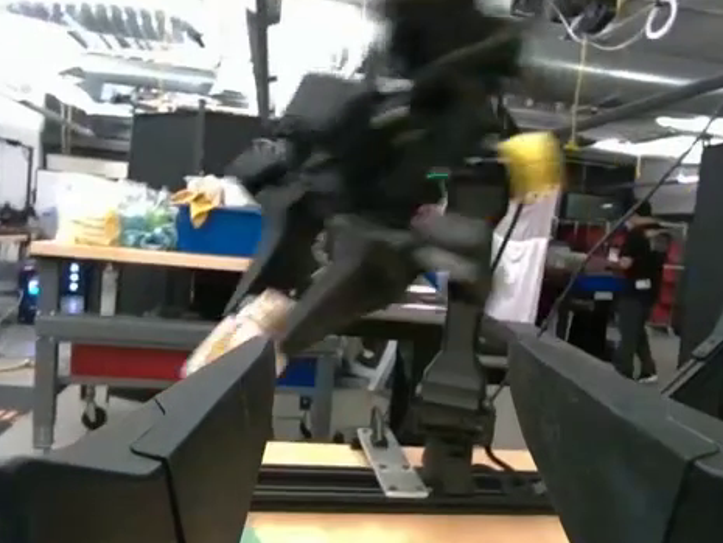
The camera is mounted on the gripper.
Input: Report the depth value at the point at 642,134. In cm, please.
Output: about 493.5 centimeters
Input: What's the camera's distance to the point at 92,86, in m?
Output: about 4.808 meters
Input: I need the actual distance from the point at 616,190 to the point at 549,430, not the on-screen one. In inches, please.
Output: about 220.5 inches
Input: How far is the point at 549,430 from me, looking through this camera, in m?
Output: about 0.089 meters
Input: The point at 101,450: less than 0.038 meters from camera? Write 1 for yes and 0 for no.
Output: 0
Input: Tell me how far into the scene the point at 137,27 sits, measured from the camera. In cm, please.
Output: about 401.6 centimeters
